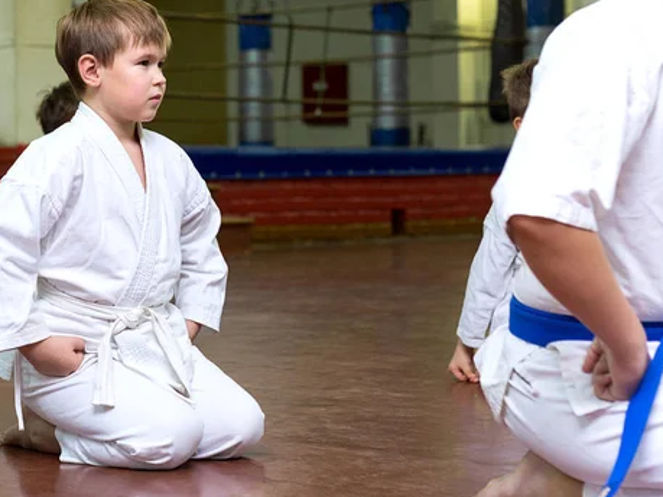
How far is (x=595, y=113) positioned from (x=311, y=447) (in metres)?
1.13

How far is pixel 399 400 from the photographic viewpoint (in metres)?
2.96

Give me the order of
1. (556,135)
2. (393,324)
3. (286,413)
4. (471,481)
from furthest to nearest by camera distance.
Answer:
1. (393,324)
2. (286,413)
3. (471,481)
4. (556,135)

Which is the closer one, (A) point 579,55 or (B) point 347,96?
(A) point 579,55

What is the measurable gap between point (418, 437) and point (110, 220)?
70 centimetres

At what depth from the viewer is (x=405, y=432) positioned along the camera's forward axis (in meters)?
2.59

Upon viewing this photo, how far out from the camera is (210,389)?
243 centimetres

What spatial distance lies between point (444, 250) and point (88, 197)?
5.75 metres

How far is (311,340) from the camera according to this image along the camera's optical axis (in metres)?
4.05

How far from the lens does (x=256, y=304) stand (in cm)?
510

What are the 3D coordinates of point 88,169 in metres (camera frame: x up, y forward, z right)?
(0.14, 2.38, -0.42)

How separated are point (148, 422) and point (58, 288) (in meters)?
0.30

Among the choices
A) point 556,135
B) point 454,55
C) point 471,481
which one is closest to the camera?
point 556,135

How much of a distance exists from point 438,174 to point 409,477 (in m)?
7.71

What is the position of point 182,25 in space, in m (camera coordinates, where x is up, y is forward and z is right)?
(2.80, 17.09, -1.87)

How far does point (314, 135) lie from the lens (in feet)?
53.3

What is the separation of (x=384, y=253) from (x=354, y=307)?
2876 millimetres

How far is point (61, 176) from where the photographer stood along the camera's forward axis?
233cm

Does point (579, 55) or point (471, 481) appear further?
point (471, 481)

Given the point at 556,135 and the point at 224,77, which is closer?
the point at 556,135

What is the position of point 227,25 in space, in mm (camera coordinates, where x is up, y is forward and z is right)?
(2704, 16511, -1260)

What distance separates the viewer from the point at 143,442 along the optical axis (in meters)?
2.27

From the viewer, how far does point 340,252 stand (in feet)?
26.5
